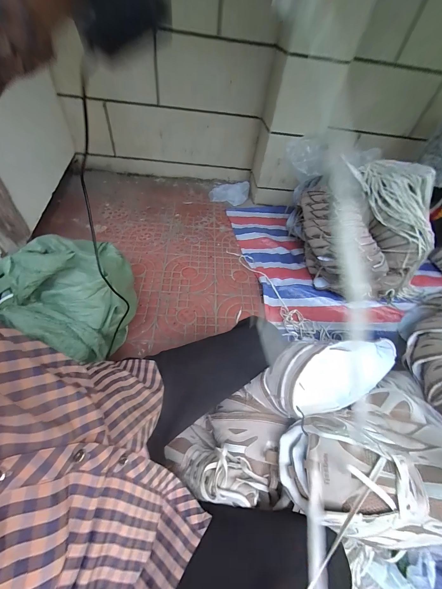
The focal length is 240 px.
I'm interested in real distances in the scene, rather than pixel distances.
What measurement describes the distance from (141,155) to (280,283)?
1.240 metres

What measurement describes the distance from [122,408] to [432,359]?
0.602 meters

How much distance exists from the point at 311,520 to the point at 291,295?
0.875 m

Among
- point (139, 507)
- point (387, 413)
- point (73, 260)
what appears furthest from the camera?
point (73, 260)

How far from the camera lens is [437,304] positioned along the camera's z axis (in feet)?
1.771

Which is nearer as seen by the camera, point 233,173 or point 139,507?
point 139,507

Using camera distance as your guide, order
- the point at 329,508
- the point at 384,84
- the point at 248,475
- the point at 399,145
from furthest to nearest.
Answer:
the point at 399,145 → the point at 384,84 → the point at 248,475 → the point at 329,508

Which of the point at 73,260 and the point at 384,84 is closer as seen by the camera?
the point at 73,260

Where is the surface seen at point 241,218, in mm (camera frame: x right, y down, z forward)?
(124, -466, 1465)

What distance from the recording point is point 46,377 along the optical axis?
0.713 feet

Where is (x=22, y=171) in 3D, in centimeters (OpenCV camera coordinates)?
(-131.2, -81.2, 156.6)

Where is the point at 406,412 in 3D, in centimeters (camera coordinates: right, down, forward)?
(33.9, 21.6, 43.5)

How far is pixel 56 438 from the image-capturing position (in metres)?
0.203

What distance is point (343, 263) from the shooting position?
1.004 meters

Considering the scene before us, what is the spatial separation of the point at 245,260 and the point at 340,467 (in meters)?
0.995

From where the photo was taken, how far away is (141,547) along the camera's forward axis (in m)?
0.282

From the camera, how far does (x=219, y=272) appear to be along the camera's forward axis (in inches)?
46.13

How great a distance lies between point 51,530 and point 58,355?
15.5 centimetres

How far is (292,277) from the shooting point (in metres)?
1.209

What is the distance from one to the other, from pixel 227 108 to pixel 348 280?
1.048 meters

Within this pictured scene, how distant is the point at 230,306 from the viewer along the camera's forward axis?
1.044m

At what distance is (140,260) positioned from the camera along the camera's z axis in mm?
1118

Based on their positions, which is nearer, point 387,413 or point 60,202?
point 387,413
